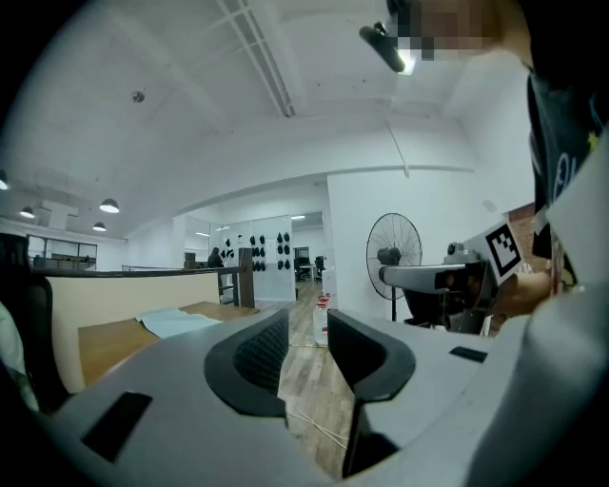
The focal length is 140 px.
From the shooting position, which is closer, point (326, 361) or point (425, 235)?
point (326, 361)

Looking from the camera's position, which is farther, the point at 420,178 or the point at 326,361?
the point at 420,178

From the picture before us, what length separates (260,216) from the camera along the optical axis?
4.07 m

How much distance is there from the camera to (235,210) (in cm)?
425.9

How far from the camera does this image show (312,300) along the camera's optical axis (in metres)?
3.56

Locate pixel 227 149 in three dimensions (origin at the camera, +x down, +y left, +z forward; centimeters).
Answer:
(-170.4, 146.2, 218.0)

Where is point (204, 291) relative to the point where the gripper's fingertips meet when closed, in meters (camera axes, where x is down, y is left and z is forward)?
(0.394, 0.930, 0.974)

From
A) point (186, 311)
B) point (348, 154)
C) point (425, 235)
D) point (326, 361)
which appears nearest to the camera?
point (186, 311)

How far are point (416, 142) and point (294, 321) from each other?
3.37 meters

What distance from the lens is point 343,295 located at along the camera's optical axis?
155.1cm

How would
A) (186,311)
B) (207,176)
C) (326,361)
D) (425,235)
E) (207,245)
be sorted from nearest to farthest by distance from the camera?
(186,311)
(326,361)
(425,235)
(207,176)
(207,245)

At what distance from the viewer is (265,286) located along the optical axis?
12.407 feet

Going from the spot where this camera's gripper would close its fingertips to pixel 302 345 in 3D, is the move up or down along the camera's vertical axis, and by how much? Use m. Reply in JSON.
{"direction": "down", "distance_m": 1.204}

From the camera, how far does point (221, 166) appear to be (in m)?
2.15

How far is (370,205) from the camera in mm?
1577

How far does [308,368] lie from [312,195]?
3612mm

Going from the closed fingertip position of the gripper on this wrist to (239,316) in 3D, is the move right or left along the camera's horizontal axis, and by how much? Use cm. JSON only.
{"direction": "left", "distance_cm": 43.5}

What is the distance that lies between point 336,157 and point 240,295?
7.175 ft

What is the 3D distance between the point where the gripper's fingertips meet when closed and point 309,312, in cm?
293.5

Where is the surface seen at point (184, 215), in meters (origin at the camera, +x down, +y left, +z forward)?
(-0.692, 3.220, 3.045)

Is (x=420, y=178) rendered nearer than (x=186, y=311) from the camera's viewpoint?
No

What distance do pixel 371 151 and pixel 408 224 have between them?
111.8cm

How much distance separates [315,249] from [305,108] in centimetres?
336.8

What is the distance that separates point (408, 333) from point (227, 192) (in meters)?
2.49

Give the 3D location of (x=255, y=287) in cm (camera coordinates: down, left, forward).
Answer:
(130.7, 146.1, 382.3)

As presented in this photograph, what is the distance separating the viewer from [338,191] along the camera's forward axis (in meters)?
1.69

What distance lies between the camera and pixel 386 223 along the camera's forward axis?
3.888 feet
